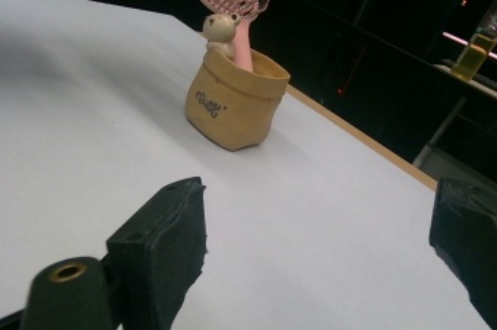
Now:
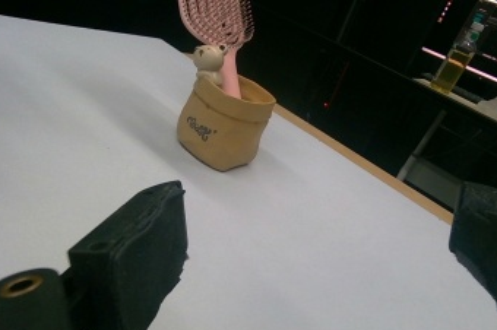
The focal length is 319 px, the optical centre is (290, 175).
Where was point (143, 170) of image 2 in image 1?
[149, 146]
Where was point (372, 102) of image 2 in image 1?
[387, 89]
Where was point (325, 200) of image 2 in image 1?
[339, 185]
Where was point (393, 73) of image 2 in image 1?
[412, 58]
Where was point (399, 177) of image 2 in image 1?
[415, 165]
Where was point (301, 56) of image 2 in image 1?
[317, 39]
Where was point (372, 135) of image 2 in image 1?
[386, 122]
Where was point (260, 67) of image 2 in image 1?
[274, 51]
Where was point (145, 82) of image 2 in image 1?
[154, 57]
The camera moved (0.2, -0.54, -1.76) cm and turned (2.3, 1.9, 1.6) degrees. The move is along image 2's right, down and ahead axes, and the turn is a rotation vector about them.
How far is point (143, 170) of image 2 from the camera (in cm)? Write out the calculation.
In image 1: (149, 146)
Lens distortion: small
With the camera's turn undone = (149, 146) rotated by (-2.3, -1.9, -1.6) degrees = (136, 163)
Shift in x = 136 − 143 = -7 px, too small to triangulate
Depth ≈ 26.9 cm
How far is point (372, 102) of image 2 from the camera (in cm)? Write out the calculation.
In image 1: (387, 89)
Lens distortion: small
With the camera's turn undone = (387, 89) rotated by (-2.3, -1.9, -1.6) degrees = (372, 101)
Shift in y = 101 − 102 = -1 px, too small to triangulate
Depth ≈ 171.3 cm
